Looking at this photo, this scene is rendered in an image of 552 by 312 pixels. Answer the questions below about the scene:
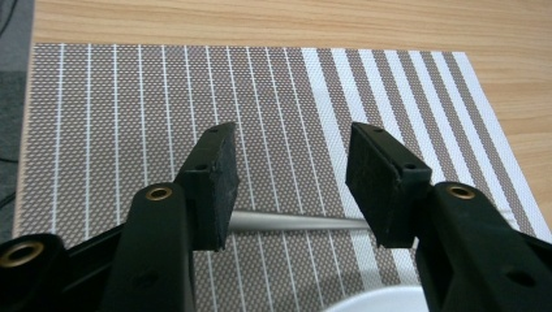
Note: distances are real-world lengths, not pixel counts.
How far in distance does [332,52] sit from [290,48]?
3.1 cm

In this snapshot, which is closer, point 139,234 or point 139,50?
point 139,234

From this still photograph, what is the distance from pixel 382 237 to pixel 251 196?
3.06 inches

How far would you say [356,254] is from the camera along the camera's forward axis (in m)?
0.15

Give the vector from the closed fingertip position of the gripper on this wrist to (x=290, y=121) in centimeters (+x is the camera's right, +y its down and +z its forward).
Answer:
(0.4, -1.6, 6.4)

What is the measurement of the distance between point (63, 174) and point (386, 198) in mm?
141

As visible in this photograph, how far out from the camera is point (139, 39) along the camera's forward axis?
165 mm

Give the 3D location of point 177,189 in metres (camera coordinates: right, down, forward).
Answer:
(-0.027, 0.009, 0.076)

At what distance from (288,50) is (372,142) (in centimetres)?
12.0

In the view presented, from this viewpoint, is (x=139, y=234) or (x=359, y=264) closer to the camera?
(x=139, y=234)

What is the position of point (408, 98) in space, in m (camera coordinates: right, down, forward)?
(0.095, -0.042, 0.203)

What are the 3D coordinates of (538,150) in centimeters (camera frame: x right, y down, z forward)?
(20.5, -0.5, 22.0)

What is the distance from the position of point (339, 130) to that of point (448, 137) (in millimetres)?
85

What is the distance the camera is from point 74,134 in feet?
0.46

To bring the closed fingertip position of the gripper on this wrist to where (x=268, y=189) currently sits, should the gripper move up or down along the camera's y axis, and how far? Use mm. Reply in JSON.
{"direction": "down", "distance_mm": 22}

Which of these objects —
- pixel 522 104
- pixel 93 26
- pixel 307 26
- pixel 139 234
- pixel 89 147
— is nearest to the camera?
pixel 139 234

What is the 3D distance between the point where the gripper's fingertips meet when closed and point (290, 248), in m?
0.06

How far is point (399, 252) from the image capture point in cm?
15.9

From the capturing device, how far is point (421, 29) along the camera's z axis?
0.23 m

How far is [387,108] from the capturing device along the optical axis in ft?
0.64

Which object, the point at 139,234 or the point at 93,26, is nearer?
the point at 139,234

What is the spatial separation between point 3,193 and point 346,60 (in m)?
0.87

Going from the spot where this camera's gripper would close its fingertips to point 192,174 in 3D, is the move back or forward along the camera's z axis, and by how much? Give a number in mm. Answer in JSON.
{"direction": "back", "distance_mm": 30}

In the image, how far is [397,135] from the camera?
0.19 metres

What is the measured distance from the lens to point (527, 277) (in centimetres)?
5.1

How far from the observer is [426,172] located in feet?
0.25

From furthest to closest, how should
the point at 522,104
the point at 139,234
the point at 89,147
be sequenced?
the point at 522,104
the point at 89,147
the point at 139,234
